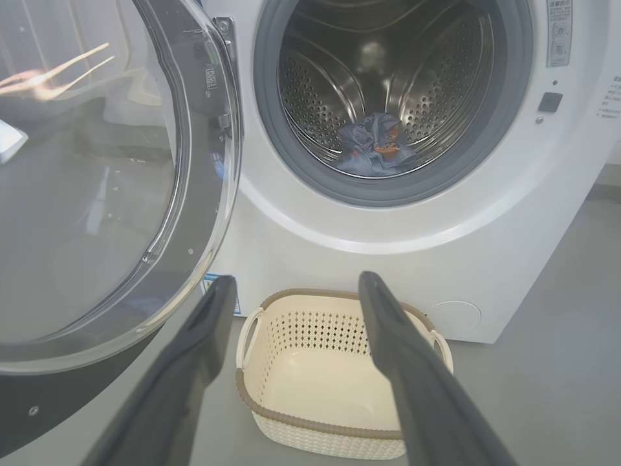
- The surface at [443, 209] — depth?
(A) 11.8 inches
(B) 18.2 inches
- B
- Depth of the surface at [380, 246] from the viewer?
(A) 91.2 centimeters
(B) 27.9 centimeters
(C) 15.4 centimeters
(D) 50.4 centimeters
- D
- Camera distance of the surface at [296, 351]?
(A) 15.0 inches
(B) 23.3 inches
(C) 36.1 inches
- B
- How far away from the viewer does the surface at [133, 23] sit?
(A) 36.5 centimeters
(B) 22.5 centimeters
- B
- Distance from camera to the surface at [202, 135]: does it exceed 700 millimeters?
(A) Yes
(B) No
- B
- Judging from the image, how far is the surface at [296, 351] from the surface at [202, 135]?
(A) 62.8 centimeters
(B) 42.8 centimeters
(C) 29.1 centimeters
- B
